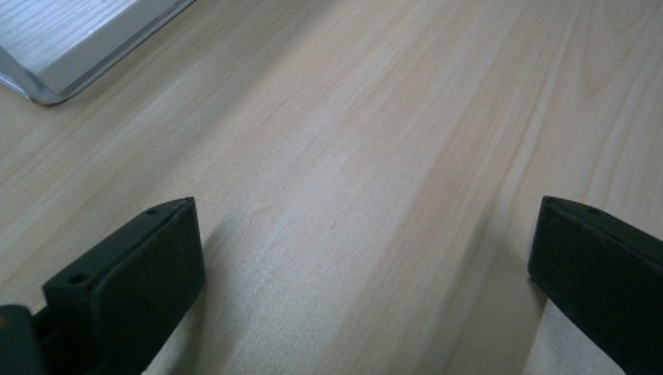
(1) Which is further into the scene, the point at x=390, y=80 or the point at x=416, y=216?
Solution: point at x=390, y=80
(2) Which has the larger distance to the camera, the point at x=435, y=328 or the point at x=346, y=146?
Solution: point at x=346, y=146
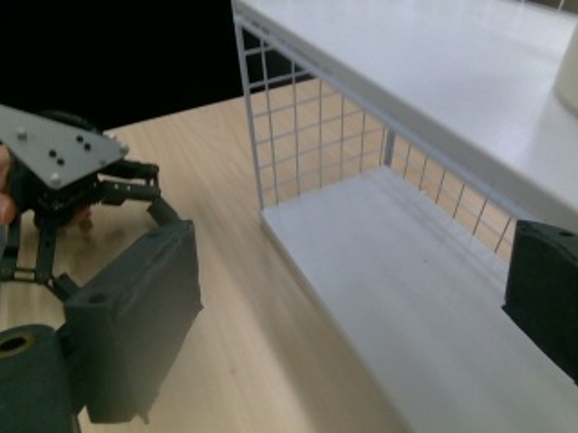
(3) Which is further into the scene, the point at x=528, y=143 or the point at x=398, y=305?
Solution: point at x=398, y=305
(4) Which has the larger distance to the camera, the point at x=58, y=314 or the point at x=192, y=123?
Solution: point at x=192, y=123
